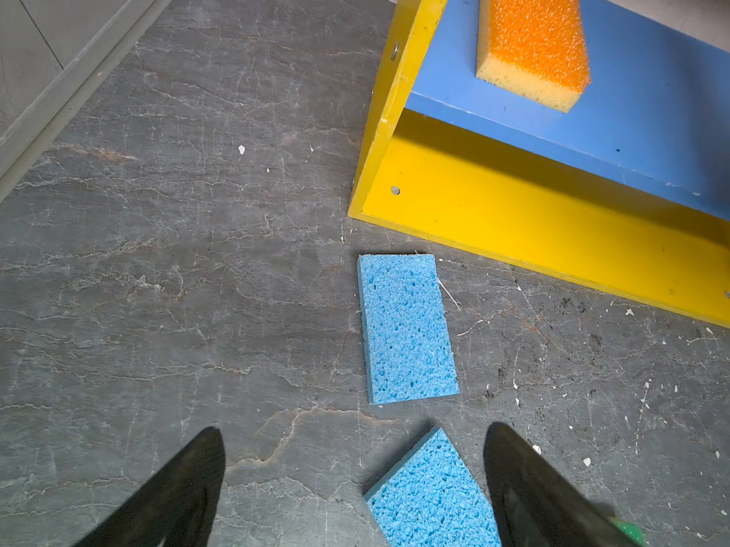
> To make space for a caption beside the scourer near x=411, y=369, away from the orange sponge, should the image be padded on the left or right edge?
left
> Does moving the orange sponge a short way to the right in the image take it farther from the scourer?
yes
